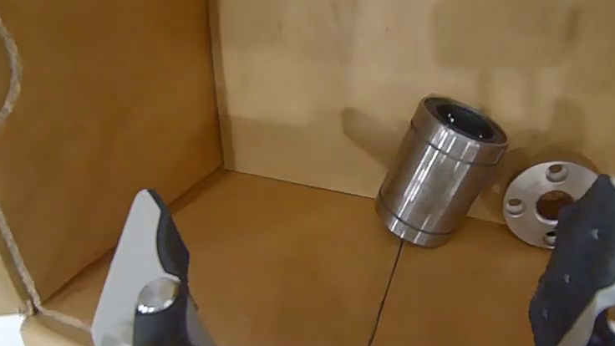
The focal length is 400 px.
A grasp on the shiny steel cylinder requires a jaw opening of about 48 millimeters.
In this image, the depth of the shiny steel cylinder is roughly 206 millimeters.
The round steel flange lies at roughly 230 millimeters from the camera.
